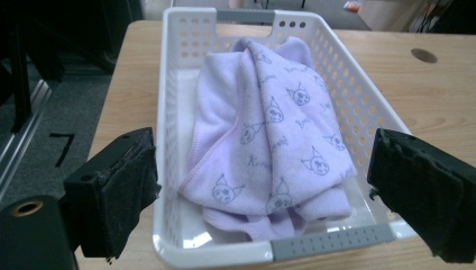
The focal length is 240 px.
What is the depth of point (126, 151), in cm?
7.5
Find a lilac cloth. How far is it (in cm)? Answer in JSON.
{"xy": [269, 161], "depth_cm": 20.7}
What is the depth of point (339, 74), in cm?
29.1
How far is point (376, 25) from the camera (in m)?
1.97
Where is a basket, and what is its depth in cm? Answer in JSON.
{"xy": [353, 233], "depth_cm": 14.6}
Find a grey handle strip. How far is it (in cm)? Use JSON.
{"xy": [314, 244], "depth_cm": 13.9}
